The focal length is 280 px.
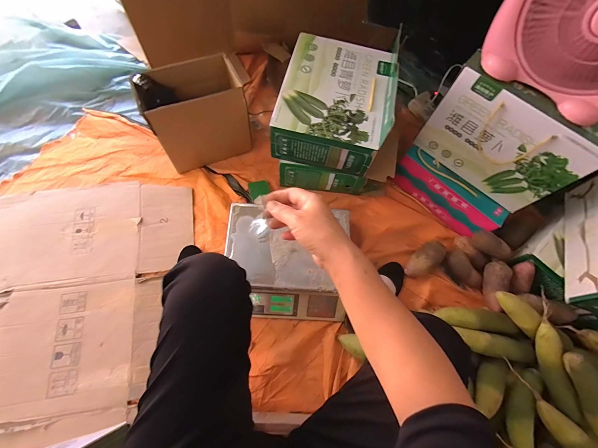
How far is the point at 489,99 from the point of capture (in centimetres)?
63.7

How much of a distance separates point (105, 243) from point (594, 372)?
4.149 feet

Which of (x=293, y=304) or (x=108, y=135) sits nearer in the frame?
(x=293, y=304)

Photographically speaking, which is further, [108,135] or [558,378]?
[108,135]

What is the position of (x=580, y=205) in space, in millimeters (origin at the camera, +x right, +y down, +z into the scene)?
(787, -50, 778)

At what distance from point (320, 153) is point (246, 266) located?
0.354 meters

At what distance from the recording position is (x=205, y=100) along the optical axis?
71.8 cm

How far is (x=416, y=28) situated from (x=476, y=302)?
1.015 metres

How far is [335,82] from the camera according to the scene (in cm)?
74.8

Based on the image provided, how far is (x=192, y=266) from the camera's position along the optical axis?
0.385 meters

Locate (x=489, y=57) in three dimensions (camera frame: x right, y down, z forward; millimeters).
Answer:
(414, -362, 606)

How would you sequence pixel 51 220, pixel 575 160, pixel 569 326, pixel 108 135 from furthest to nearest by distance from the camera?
1. pixel 108 135
2. pixel 51 220
3. pixel 569 326
4. pixel 575 160

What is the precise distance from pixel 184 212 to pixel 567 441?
1.104 meters

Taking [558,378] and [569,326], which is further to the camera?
[569,326]

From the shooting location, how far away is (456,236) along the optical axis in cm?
88.8

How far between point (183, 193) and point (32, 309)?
1.625 feet

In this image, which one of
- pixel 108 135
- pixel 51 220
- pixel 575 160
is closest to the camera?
pixel 575 160

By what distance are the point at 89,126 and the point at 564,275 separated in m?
1.517

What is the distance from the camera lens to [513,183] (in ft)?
2.433

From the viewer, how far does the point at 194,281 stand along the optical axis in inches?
14.59

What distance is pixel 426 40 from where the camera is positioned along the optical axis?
1079 mm

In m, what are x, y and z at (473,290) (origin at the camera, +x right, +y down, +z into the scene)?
(0.533, 0.203, 0.851)

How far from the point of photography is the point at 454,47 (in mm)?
1060
